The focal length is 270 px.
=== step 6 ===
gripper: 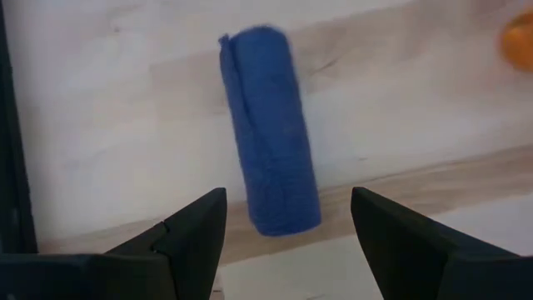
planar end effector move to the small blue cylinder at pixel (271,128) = Left 0.4 inches, then up 0.8 inches
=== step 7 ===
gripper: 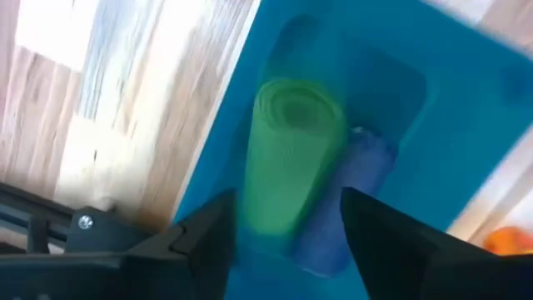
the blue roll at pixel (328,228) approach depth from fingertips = 2.0 inches
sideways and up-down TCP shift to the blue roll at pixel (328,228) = Right 1.1 inches, then down 2.0 inches
